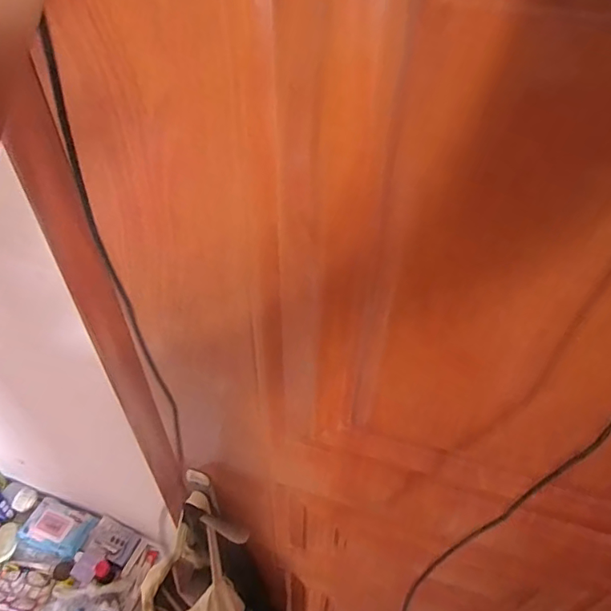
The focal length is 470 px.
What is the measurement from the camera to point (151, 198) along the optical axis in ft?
1.336

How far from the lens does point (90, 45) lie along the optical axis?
13.12 inches

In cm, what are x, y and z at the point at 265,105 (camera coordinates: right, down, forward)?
(-2.7, -13.9, 32.9)

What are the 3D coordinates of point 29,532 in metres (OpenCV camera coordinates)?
(-0.673, 0.552, 1.170)

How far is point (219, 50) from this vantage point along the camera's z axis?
0.309m

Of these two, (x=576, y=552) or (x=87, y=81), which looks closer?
(x=87, y=81)

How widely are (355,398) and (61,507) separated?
1.037m

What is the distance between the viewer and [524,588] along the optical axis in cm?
72.3

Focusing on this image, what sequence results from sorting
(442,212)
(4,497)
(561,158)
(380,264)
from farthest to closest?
(4,497) > (380,264) > (442,212) > (561,158)

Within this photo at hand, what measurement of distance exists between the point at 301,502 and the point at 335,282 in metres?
0.455

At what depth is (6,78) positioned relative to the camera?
156 millimetres

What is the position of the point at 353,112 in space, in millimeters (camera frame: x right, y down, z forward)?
(32, -129, 315)

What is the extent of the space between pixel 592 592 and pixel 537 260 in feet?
1.993

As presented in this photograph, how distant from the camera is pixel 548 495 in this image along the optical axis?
1.747ft

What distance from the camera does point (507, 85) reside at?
27.4 cm

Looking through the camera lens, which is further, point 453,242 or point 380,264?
point 380,264

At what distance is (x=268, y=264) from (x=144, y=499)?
99.0 centimetres

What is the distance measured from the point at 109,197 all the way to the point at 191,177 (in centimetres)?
9.0

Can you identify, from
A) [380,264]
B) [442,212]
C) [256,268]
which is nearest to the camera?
[442,212]

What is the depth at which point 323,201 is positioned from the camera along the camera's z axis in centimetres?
36.3

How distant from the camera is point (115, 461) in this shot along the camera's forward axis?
120.7cm

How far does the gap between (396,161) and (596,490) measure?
0.416 metres

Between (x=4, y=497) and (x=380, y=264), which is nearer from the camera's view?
(x=380, y=264)
